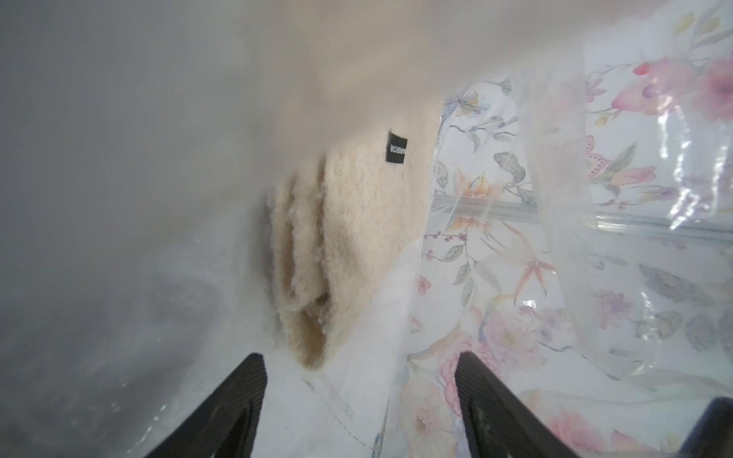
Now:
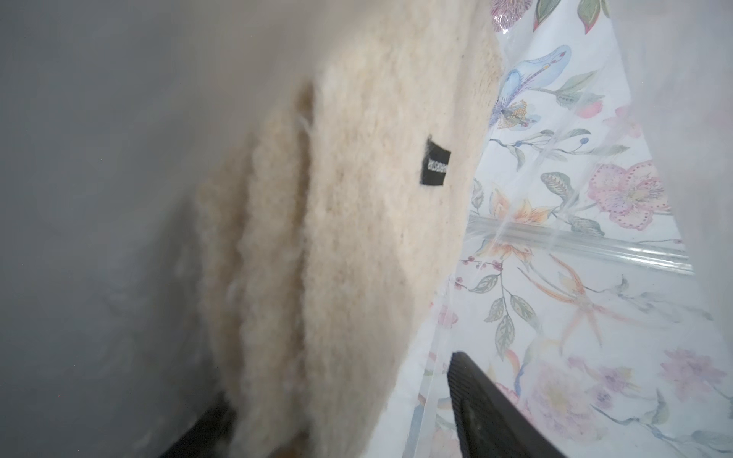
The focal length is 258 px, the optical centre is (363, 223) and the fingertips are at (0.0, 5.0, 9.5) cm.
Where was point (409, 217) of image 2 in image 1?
[379, 182]
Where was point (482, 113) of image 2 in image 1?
[434, 107]
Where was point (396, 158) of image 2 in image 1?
[369, 144]
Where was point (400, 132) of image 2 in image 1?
[371, 128]
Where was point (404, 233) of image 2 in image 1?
[377, 192]
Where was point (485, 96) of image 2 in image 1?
[435, 96]
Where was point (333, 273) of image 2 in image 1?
[338, 207]
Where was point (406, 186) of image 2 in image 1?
[376, 161]
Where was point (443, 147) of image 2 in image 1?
[401, 136]
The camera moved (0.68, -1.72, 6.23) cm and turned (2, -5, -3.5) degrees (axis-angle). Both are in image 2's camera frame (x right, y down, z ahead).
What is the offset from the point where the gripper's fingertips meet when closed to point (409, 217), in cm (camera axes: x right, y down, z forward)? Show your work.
Same point in image 1: (379, 182)
Lens distortion: small, but non-square pixels can throw off triangulation
Estimated depth ≈ 13.0 cm
Right of the camera = (x - centre x) · depth / focal length = (409 - 363) · 13.0 / 258 = 2.3 cm
Down from the camera = (y - centre y) · depth / focal length = (217 - 223) · 13.0 / 258 = -0.3 cm
From the fingertips = (right, down, depth) - fingertips = (2.3, -0.3, 13.0) - (0.0, 5.0, 9.5) = (2.3, -5.3, 3.5) cm
Between the fingers? no
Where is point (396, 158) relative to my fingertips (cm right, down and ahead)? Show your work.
Same point in image 1: (369, 144)
Lens distortion: small
Without the rotation = (369, 144) rotated by (-2, 5, 3.5) degrees = (396, 154)
Shift in y = 154 - 158 = -4 px, too small to triangulate
Estimated depth ≈ 10.5 cm
Right of the camera ≈ 1.3 cm
Down from the camera ≈ -2.5 cm
From the fingertips = (right, down, depth) - fingertips = (1.3, -2.5, 10.5) - (0.0, 5.0, 9.5) = (1.3, -7.5, 1.0) cm
Between the fingers? no
